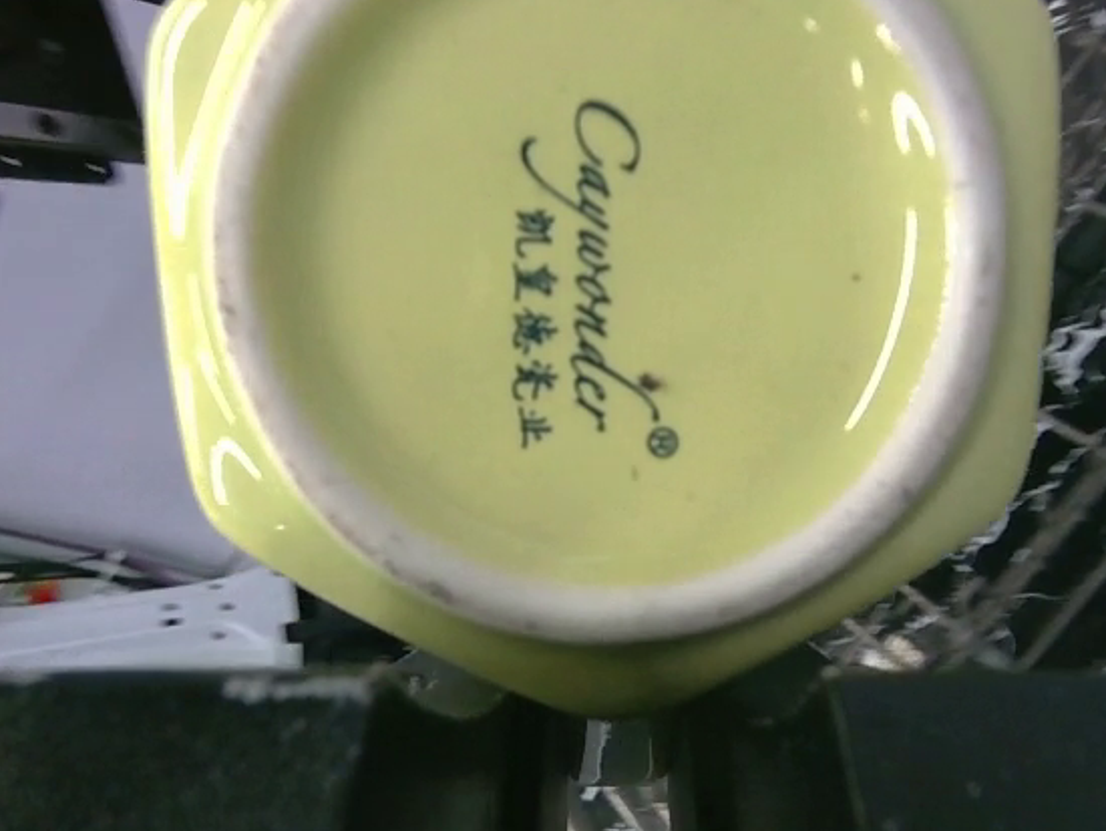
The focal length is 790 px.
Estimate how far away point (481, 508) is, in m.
0.074
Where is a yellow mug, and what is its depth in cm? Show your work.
Location: (604, 274)
Opposite edges: (167, 328), (1044, 328)
Size in the image = 1044 − 167 = 877 px
Physical size ≈ 8.5 cm
Distance = focal length × physical size / size in the image = 790 × 8.5 / 877 = 7.7 cm
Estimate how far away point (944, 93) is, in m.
0.072
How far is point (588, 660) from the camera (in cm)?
7.6
